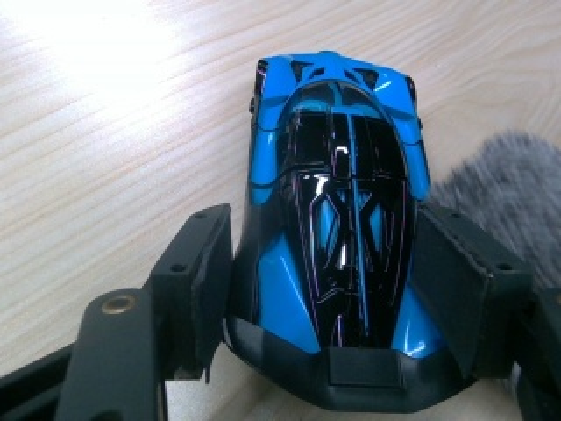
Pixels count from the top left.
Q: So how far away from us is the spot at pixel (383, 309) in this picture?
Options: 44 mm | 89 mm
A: 89 mm
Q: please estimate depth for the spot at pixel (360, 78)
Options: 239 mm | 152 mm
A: 152 mm
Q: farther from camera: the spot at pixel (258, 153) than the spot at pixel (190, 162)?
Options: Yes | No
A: No
